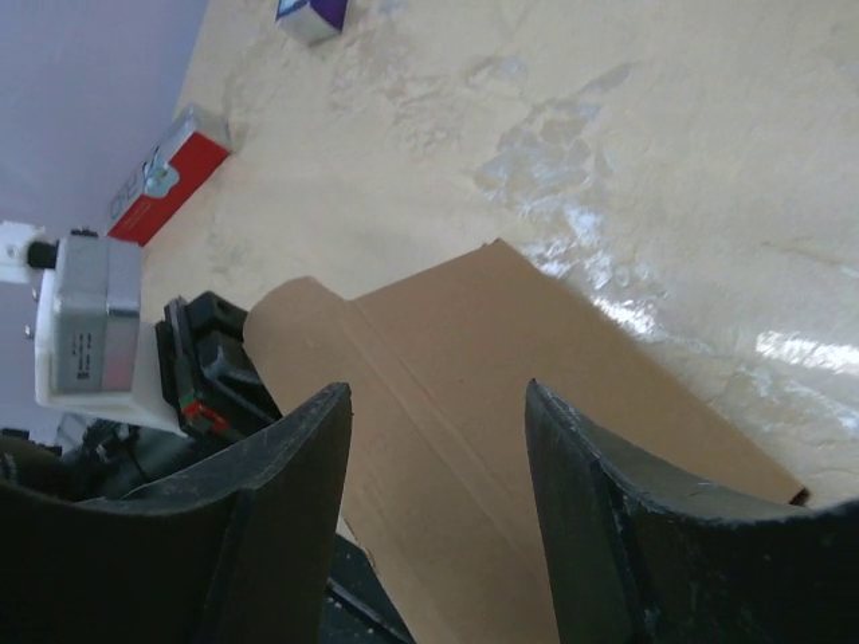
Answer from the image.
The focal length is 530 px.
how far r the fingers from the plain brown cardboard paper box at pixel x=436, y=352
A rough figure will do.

From the end effector fingertips to the plain brown cardboard paper box it is 0.08 m.

